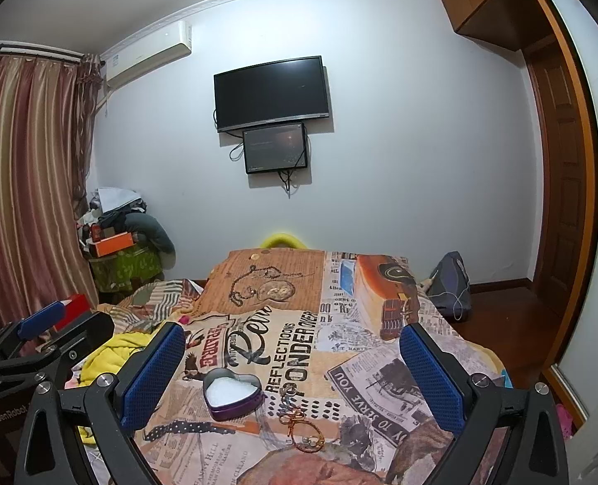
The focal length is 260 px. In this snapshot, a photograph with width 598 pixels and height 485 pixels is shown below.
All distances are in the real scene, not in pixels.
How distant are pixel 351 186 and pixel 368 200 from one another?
14.2 centimetres

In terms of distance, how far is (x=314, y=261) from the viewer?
1.006m

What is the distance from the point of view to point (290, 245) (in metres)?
1.758

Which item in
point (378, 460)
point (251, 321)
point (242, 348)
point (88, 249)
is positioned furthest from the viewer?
point (88, 249)

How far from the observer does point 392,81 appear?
4.514 ft

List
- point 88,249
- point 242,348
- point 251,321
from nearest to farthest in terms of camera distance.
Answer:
point 242,348 → point 251,321 → point 88,249

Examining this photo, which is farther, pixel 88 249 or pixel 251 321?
pixel 88 249

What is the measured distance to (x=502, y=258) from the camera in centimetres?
156.7

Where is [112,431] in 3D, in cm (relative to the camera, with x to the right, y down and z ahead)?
(-4.9, 5.0, 3.9)

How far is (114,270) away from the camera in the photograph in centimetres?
145.6

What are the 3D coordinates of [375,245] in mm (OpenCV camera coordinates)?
(519, 20, 1689)

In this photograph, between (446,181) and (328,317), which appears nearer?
(328,317)

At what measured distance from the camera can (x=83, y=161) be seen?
1591 millimetres

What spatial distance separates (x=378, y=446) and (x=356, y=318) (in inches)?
17.22

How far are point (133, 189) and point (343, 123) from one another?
67.38 inches

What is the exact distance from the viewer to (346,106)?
57.79 inches

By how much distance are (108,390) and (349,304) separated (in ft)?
2.502

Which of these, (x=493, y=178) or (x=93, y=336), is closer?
(x=93, y=336)

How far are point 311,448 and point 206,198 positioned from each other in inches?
68.26

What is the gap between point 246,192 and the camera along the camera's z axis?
67.02 inches

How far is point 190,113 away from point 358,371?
6.217 ft

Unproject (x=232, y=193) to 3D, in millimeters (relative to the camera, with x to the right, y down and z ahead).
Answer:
(-455, -345, 1714)

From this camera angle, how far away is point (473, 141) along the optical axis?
139.2cm
